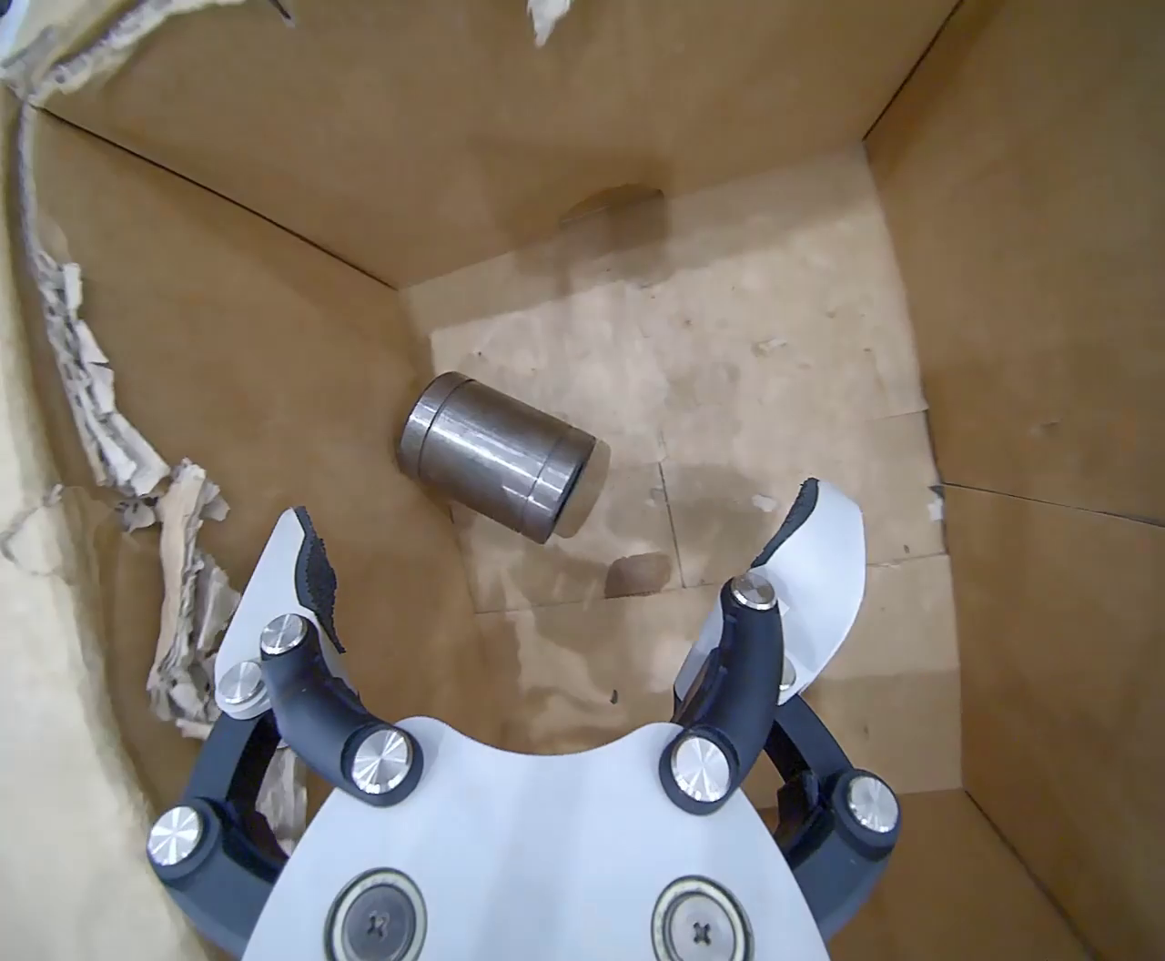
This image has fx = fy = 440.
How wide should I open the fingers to get around the steel cylinder near (x=498, y=459)? [cm] Answer in JSON.
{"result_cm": 4.9}

Longest side of the steel cylinder near (x=498, y=459) — how long? [cm] Answer in JSON.
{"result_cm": 9.3}

At what distance from the camera does the steel cylinder near (x=498, y=459) appear? [cm] Answer in JSON.
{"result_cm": 17.1}

